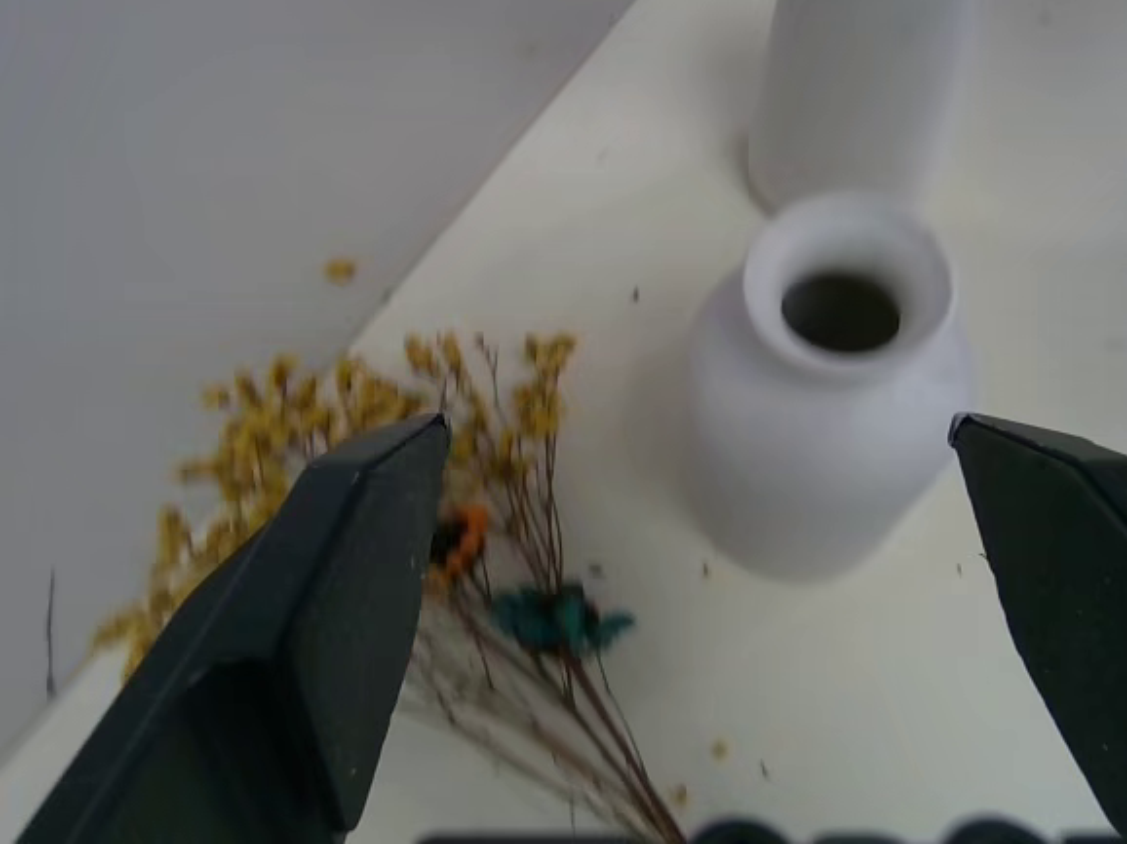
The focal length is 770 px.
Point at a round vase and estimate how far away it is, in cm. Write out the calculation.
Location: (829, 351)
Opposite edges: (689, 387), (971, 387)
Size in the image = 971 - 689 = 282 px
Real size: about 7.1 cm
Depth = focal length * real size / size in the image = 770 * 7.1 / 282 = 19.4 cm
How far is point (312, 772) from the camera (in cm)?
6.5
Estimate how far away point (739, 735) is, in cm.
25.1
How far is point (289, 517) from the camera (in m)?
0.071
